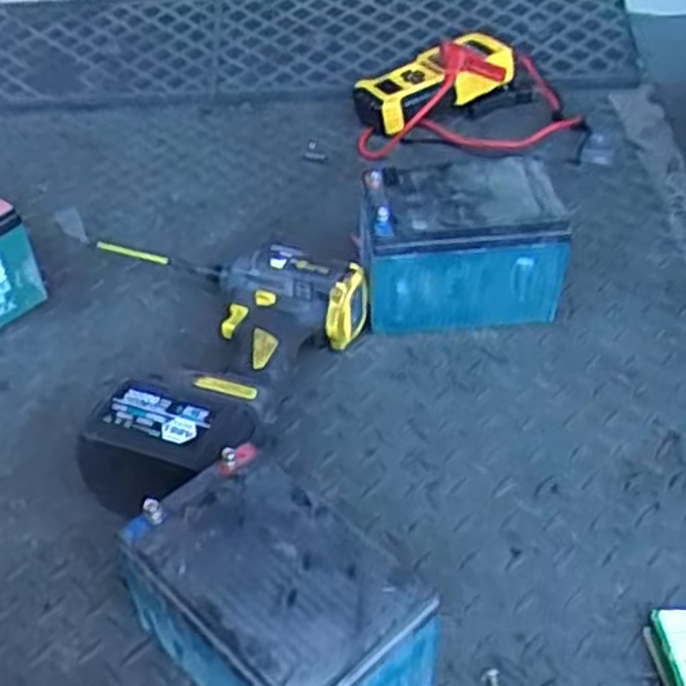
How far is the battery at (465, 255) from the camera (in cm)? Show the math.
Opposite edges: (358, 244), (570, 244)
Physical size ≈ 17.1 cm
Apparent size = 570 - 358 = 212 px
Focal length ≈ 870 px
Depth = focal length * physical size / apparent size = 870 * 17.1 / 212 = 70.2 cm
